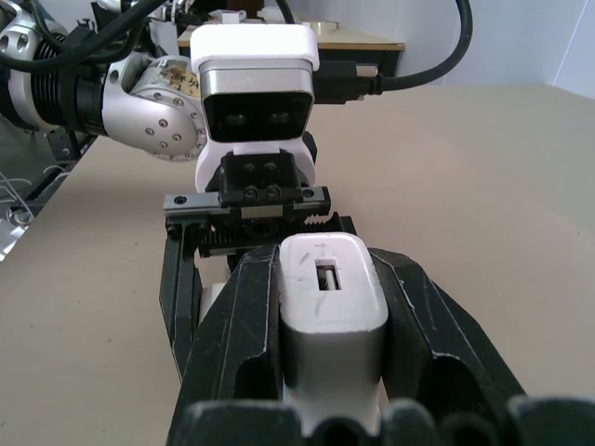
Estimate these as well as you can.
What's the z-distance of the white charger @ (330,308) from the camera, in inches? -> I'd say 2.9in.
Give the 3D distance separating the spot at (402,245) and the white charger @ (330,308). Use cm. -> Approximately 20.1cm.
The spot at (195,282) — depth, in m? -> The spot at (195,282) sits about 0.148m away.
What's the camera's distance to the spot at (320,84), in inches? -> Close to 6.1in.
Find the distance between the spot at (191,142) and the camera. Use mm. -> Somewhere near 246mm.
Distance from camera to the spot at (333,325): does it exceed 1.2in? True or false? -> True
